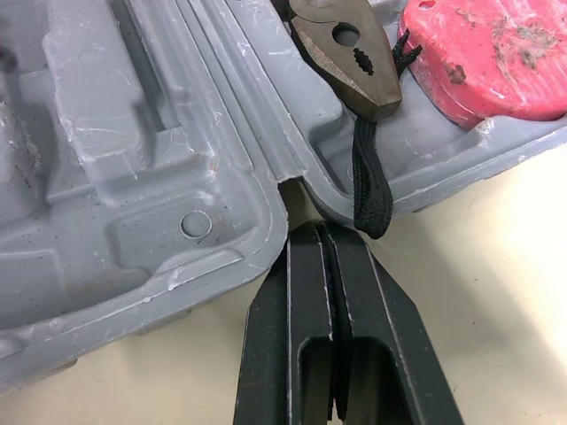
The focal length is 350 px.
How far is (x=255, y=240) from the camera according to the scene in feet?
0.25

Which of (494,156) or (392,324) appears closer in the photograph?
(392,324)

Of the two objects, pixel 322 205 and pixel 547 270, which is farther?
pixel 547 270

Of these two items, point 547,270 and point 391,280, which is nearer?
point 391,280

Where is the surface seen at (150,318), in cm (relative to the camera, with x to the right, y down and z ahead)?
(-2.6, 2.1, 6.7)

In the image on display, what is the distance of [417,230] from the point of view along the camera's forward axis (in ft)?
0.33

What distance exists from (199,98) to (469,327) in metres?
0.10

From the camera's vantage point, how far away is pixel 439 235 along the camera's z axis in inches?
4.02

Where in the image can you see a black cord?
(372, 191)

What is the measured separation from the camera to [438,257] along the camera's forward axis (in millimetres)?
100

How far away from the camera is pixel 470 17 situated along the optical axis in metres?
0.10

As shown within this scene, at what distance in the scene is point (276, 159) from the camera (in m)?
0.09

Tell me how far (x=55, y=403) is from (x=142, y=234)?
0.04 metres

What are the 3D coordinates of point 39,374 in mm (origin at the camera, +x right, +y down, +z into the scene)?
(-44, 30, 63)

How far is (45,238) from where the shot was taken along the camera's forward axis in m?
0.08

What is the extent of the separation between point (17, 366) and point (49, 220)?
0.110 feet

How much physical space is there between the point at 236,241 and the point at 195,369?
0.03 m

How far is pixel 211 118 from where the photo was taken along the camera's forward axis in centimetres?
9.1
